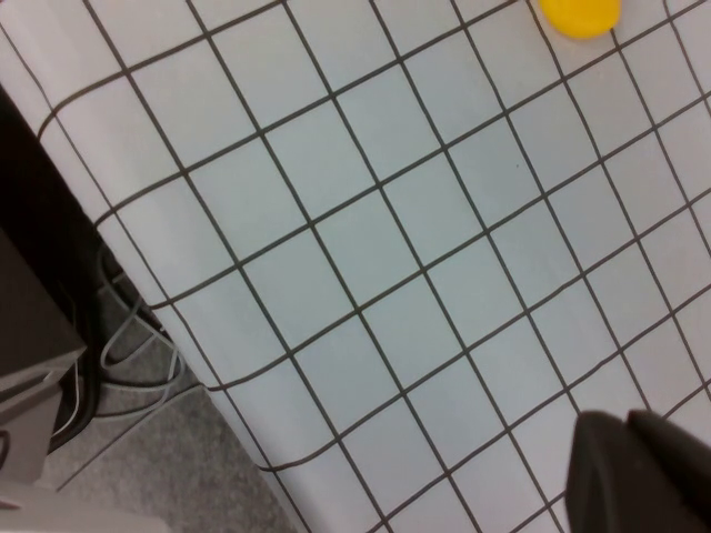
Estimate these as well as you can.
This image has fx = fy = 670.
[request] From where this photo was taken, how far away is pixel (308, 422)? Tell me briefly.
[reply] It's roughly 0.326 m from the lens.
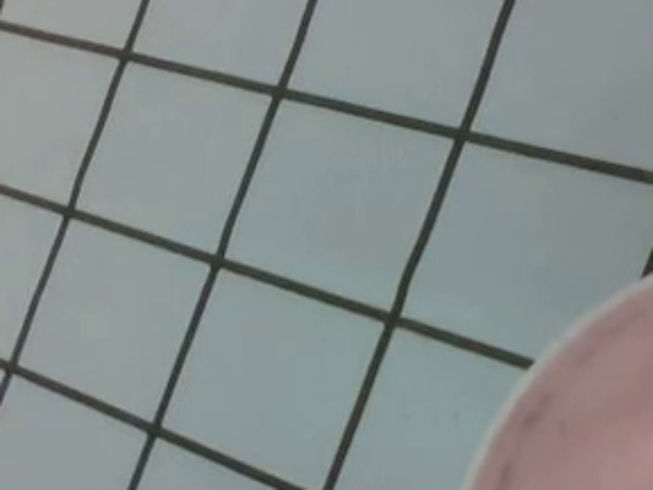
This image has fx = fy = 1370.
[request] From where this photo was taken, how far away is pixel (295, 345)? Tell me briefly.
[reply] It's roughly 0.257 m from the lens.
